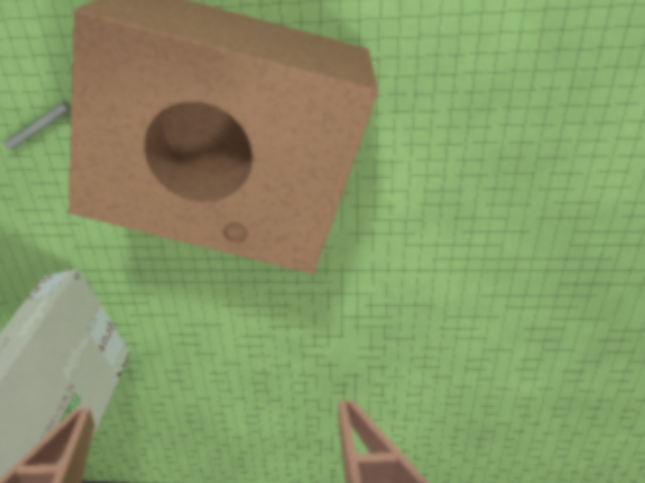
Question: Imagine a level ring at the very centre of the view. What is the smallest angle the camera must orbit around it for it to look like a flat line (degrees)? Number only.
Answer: 56

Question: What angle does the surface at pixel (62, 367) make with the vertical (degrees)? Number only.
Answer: 0

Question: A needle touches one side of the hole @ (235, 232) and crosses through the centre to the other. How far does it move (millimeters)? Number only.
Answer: 10

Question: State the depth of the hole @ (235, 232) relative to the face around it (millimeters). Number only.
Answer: 3

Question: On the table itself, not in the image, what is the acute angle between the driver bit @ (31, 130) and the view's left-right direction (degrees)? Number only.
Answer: 29

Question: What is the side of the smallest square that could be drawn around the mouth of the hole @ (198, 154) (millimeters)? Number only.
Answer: 41

